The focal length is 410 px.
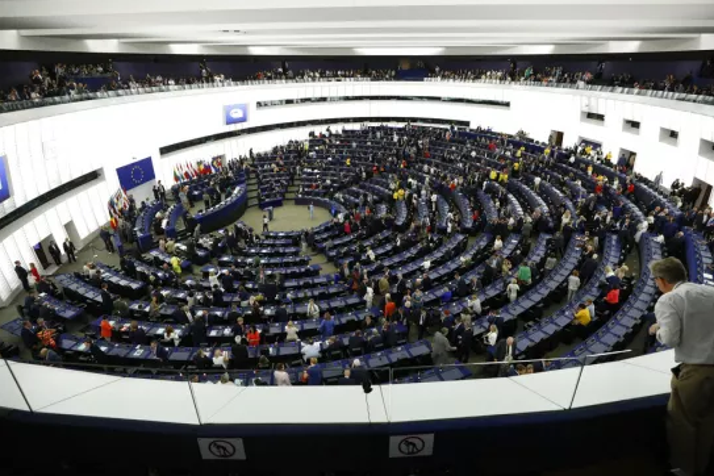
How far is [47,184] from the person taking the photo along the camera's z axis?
54.2ft

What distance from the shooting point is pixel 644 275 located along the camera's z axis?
10.4m

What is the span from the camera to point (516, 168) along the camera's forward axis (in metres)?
21.2

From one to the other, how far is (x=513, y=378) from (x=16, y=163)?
1794cm

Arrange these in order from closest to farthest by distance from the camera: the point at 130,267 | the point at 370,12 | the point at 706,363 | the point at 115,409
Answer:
the point at 706,363 → the point at 115,409 → the point at 370,12 → the point at 130,267

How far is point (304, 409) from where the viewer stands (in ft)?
10.2

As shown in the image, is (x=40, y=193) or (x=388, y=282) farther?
(x=40, y=193)

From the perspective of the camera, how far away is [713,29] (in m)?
13.0

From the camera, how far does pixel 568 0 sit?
7.25 m

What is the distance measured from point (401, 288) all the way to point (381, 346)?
2569 mm

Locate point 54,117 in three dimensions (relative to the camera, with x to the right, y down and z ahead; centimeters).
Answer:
(-1201, -478, 1636)

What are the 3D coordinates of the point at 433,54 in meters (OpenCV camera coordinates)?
(5.91, -14.18, 31.16)

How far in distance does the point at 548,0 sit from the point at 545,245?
799 cm

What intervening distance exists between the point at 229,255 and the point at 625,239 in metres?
14.4

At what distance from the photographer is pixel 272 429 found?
2950 mm

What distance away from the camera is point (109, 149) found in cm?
2016

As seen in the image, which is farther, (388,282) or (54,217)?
(54,217)

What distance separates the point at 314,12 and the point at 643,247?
11.6 meters

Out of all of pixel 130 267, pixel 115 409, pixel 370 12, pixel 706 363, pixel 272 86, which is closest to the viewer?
pixel 706 363

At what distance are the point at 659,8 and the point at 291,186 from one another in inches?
799

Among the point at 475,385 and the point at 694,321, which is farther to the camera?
the point at 475,385

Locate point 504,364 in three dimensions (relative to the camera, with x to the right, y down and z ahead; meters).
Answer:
(1.29, 1.11, 3.51)

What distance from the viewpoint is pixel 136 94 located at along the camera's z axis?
70.9 feet
